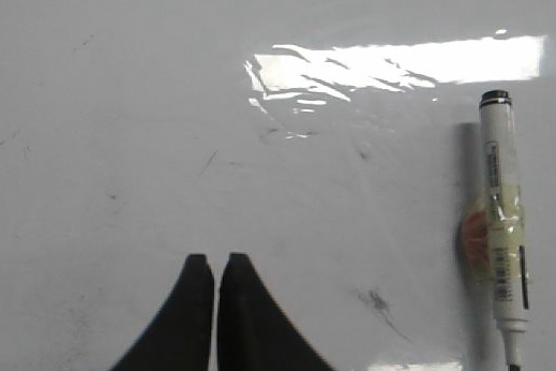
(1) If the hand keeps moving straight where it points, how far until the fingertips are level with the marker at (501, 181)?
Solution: Approximately 14.1 centimetres.
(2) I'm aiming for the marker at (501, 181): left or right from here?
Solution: Right!
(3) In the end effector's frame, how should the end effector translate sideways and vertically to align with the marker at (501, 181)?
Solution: Right: 14.3 centimetres and down: 3.9 centimetres.
